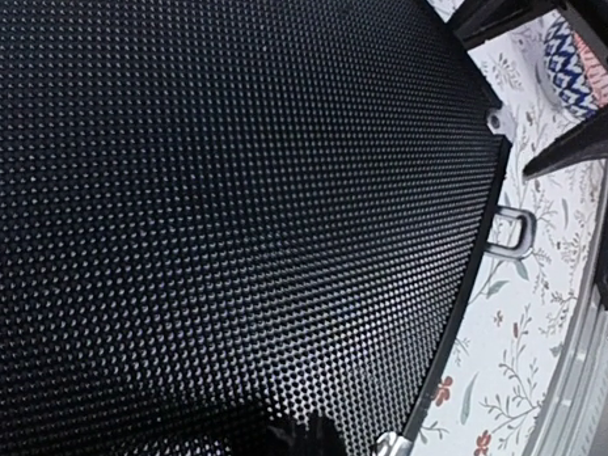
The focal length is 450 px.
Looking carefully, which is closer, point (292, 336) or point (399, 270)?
point (292, 336)

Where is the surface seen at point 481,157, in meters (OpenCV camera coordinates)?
(0.067, -0.026, 0.158)

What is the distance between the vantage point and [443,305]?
133mm

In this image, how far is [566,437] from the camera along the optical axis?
31.5 centimetres

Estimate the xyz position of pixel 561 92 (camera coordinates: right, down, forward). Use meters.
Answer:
(0.219, -0.113, 0.324)

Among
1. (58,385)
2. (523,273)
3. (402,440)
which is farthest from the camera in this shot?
(523,273)

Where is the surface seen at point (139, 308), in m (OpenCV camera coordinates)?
(-0.031, 0.015, 0.080)

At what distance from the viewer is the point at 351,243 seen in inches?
4.52

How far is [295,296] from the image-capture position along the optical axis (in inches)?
4.01

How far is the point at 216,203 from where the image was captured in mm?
93

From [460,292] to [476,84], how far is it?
8.4 cm

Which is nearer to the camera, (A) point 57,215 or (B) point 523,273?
(A) point 57,215

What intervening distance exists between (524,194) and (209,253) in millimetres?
281

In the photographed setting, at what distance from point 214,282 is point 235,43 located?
0.186 feet

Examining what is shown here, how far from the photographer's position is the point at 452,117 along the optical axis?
15.1cm

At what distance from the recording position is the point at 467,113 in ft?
0.514

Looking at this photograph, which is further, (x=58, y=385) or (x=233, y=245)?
(x=233, y=245)

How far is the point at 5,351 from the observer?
63 millimetres

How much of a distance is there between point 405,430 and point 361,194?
68mm

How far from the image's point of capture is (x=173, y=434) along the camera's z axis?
7.9cm

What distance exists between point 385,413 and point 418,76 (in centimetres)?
10.7

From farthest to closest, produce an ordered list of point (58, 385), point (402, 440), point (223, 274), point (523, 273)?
1. point (523, 273)
2. point (402, 440)
3. point (223, 274)
4. point (58, 385)

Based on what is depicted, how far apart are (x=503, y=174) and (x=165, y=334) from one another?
0.465 ft
